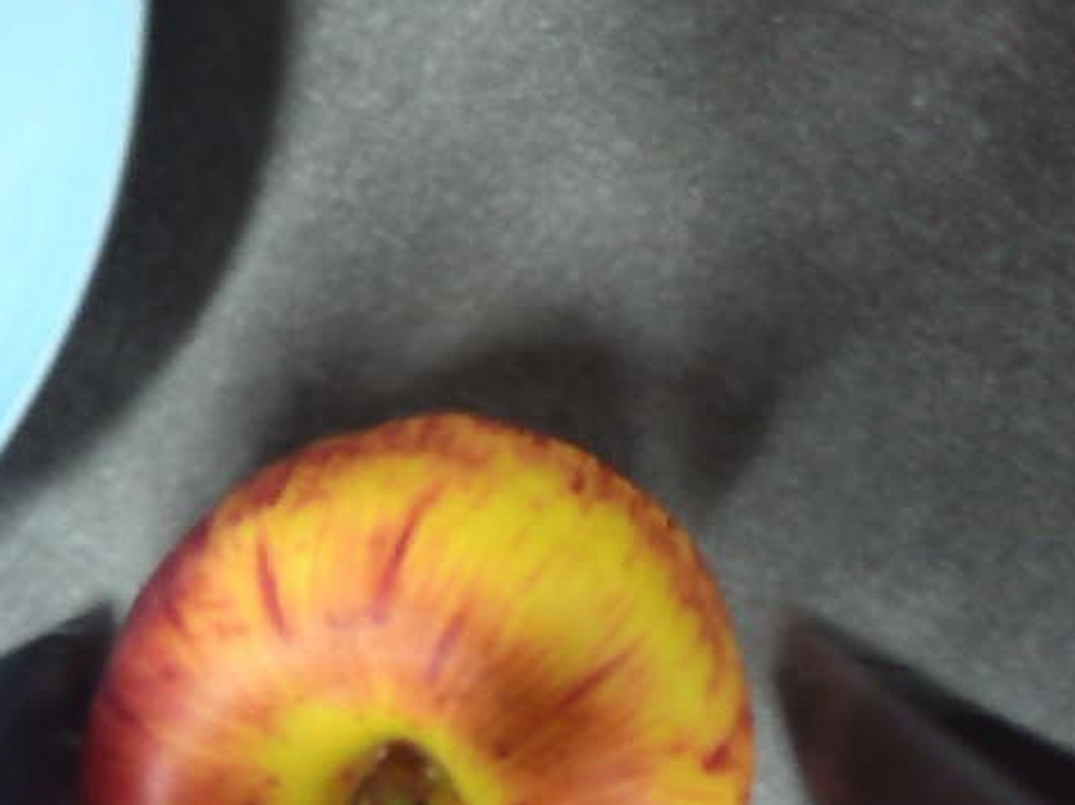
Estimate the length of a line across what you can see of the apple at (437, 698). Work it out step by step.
Actual size ≈ 6.1 cm
Opposite edges: (97, 698), (746, 698)
Size in the image = 746 - 97 = 649 px
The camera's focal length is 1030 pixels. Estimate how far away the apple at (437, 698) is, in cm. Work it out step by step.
Depth = focal length * actual size / size in the image = 1030 * 6.1 / 649 = 9.7 cm
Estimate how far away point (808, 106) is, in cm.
14.3
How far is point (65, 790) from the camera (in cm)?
11.5
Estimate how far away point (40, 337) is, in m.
0.127
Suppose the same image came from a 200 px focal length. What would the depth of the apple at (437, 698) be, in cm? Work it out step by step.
Depth = focal length * actual size / size in the image = 200 * 6.1 / 649 = 1.9 cm
